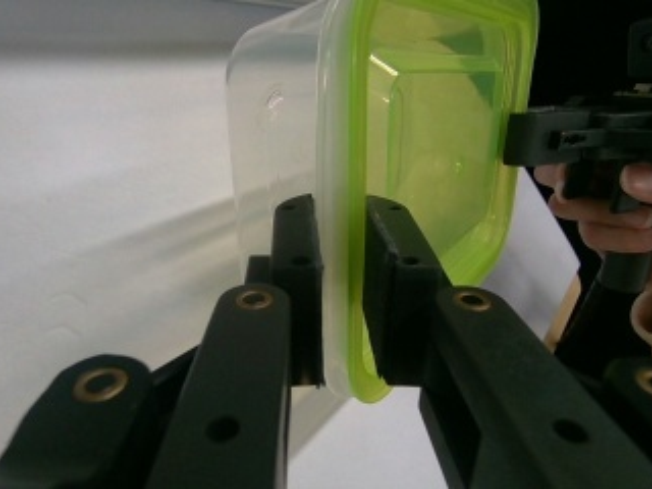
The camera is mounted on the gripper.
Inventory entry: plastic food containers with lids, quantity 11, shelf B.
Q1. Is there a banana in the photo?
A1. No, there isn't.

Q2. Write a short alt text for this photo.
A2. Black gripper jaws hold the edge of a clear plastic container with a green lid above a white surface.

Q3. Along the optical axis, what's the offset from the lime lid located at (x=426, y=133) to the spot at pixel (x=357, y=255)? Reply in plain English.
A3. About -7.6 cm.

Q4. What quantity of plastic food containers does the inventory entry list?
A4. The entry lists 11 plastic food containers.

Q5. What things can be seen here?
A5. A clear plastic container with a green lid, black grippers, part of a person's hand and a white surface.

